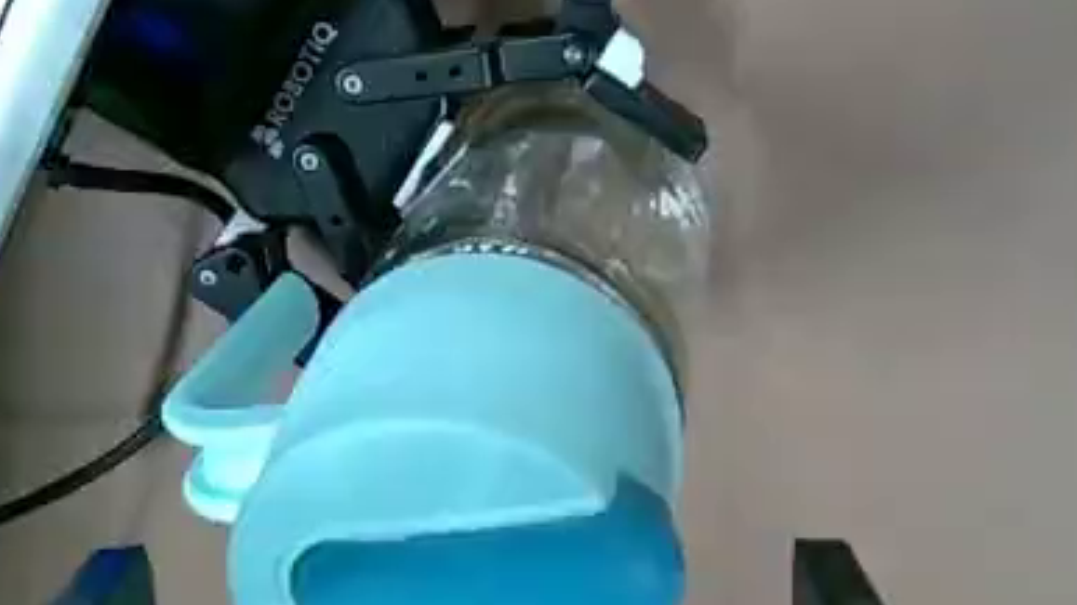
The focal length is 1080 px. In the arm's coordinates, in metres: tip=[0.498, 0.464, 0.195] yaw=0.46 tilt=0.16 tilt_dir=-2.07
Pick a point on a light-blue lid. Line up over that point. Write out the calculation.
Light-blue lid: at (458, 519)
Where the gripper would land: (482, 552)
Offset right in the picture ≈ 0.000 m
Offset up in the picture ≈ 0.012 m
Picture right, in the arm's axes = (cos(yaw), sin(yaw)) = (cos(0.46), sin(0.46)) = (0.896, 0.444)
Picture up, in the arm's axes = (-sin(yaw), cos(yaw)) = (-0.444, 0.896)
Move = offset right × picture right + offset up × picture up = 0.000 × (0.896, 0.444) + 0.012 × (-0.444, 0.896) = (-0.005, 0.011) m
New position = tip + move = (0.498, 0.464) + (-0.005, 0.011) = (0.493, 0.475) m
Length of the move = √((-0.005)² + 0.011²) = 0.012 m
Lined up before moving (within 0.02 m)? 0.012 < 0.02, so yes
